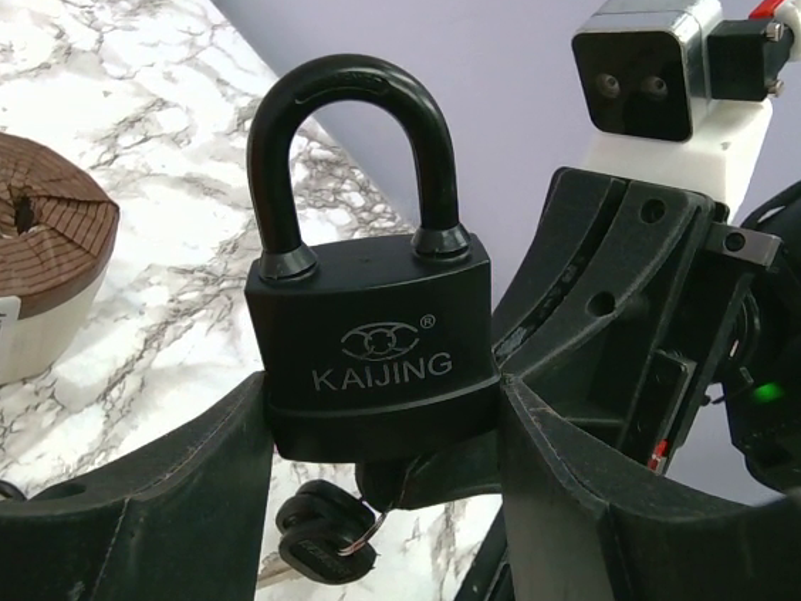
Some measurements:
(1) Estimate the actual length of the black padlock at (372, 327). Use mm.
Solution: 86
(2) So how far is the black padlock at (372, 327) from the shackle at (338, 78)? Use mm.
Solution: 48
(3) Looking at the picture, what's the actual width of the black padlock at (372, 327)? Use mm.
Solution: 49
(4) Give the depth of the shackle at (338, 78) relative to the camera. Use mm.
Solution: 100
